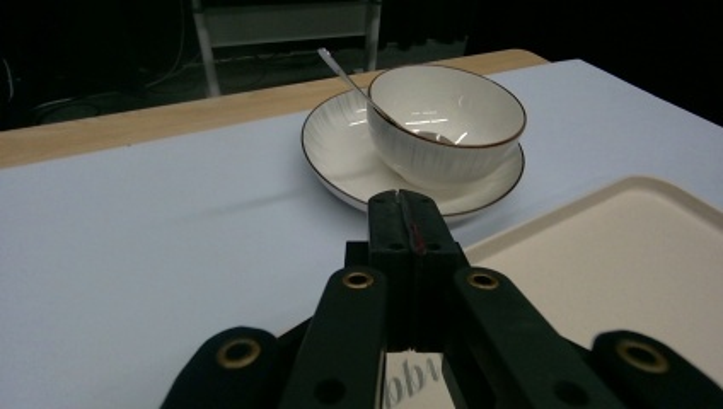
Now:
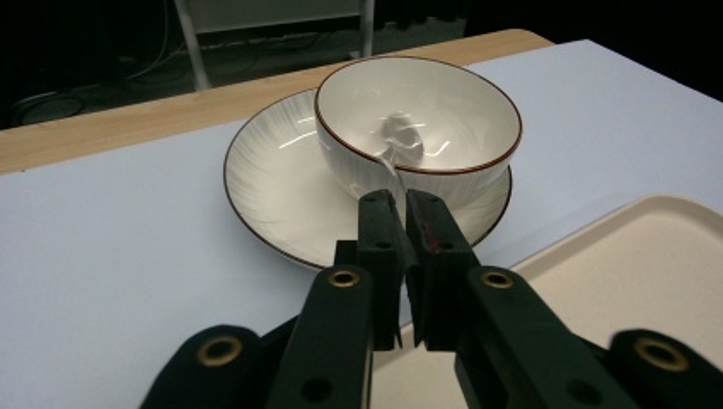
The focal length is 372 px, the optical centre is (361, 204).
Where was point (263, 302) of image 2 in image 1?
[333, 244]
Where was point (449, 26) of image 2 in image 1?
[447, 47]
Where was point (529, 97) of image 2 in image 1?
[531, 103]
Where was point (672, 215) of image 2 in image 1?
[647, 193]
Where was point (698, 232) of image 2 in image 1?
[667, 206]
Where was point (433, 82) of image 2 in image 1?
[461, 83]
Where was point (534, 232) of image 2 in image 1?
[539, 202]
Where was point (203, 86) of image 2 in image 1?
[215, 95]
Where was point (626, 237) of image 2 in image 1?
[611, 207]
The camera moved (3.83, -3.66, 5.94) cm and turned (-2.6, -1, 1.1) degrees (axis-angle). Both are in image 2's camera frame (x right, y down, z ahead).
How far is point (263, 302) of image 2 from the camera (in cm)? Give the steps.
Match in image 1: (333, 244)
Lens distortion: small
Corrected for the turn = (333, 244) rotated by (2.6, 1, -1.1) degrees = (340, 227)
Disparity in x = 340 - 263 = 77 px
Pixels from centre = 340 - 361 = -21 px
Depth = (focal length * move right - pixels from centre * move ahead) / disparity = (372 * 3.83 - (-21) * 5.94) / 77 = (1424.76 - (-124.74)) / 77 = 1549.5 / 77 = 20.1 cm
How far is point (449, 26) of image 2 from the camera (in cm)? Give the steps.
Match in image 1: (447, 47)
Lens distortion: small
Corrected for the turn = (447, 47) rotated by (2.6, 1, -1.1) degrees = (452, 24)
Disparity in x = 452 - 449 = 3 px, too small to triangulate
Depth by eye ~ 226.4 cm
